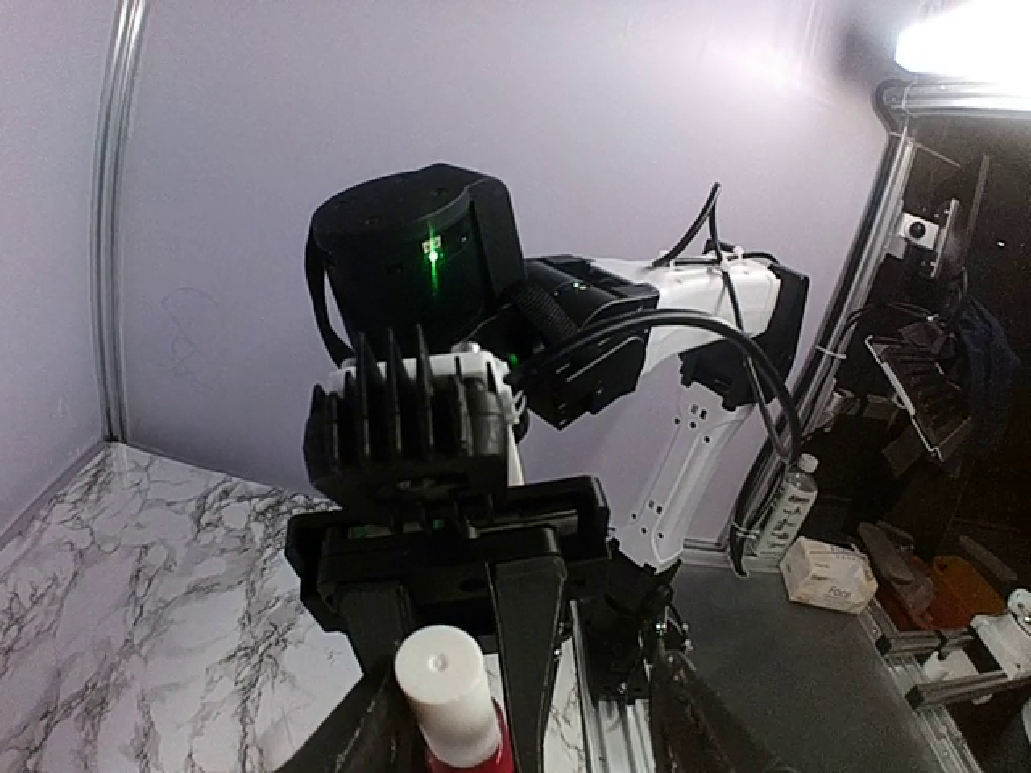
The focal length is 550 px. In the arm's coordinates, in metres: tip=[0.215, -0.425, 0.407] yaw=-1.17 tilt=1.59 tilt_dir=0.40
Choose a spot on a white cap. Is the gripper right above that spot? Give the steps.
White cap: pixel (438, 664)
Going straight down, the gripper lands at: (505, 736)
Offset right in the image ≈ -0.018 m
Offset up in the image ≈ -0.007 m, after correcting for the viewing angle (in raw pixels, the point is above the landing spot)
Image right, in the arm's axes = (cos(yaw), sin(yaw)) = (cos(-1.17), sin(-1.17)) = (0.390, -0.921)
Image up, in the arm's axes = (-sin(yaw), cos(yaw)) = (0.921, 0.390)
Move = offset right × image right + offset up × image up = -0.018 × (0.390, -0.921) + (-0.007) × (0.921, 0.390) = (-0.013, 0.014) m
Goal = tip + move = (0.215, -0.425) + (-0.013, 0.014) = (0.202, -0.411) m
Length of the move = √((-0.013)² + 0.014²) = 0.019 m
Lined up (within 0.02 m)? 0.019 < 0.02, so yes
